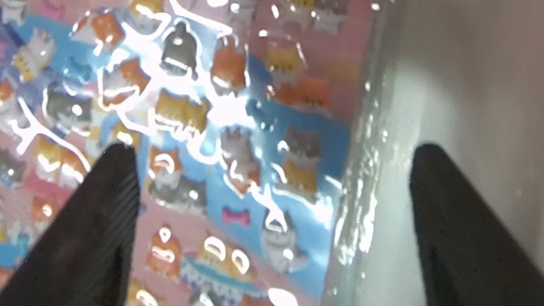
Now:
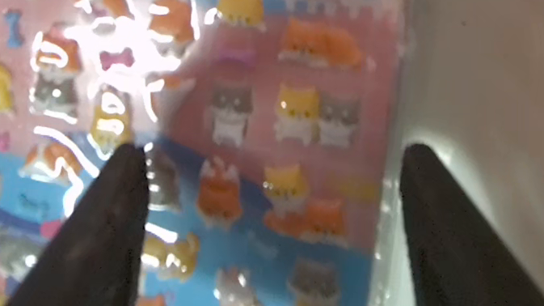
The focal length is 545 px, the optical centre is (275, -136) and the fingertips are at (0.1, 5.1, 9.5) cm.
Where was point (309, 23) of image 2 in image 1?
out of view
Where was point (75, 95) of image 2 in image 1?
out of view
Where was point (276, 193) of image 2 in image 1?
[276, 67]
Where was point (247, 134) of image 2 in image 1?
[256, 17]
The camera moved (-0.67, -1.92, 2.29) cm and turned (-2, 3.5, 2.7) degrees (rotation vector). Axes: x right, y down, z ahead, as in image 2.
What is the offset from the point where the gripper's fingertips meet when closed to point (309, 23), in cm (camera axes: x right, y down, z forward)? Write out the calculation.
Match in image 1: out of view, so can't triangulate
Depth ~ 10.2 cm
Right of the camera ~ 0.6 cm
Down from the camera ~ 2.8 cm
From the fingertips = (right, down, depth) - fingertips = (0.6, 2.8, 10.2) - (0.1, 5.1, 9.5) = (0.5, -2.3, 0.7) cm
If I closed now, would that point be between the fingertips? no
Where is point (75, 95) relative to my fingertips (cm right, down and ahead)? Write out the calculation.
Match in image 1: out of view, so can't triangulate
Depth ~ 11.0 cm
Right of the camera ~ -4.0 cm
Down from the camera ~ 4.4 cm
From the fingertips = (right, down, depth) - fingertips = (-4.0, 4.4, 11.0) - (0.1, 5.1, 9.5) = (-4.1, -0.7, 1.5) cm
If I closed now, would that point be between the fingertips? no
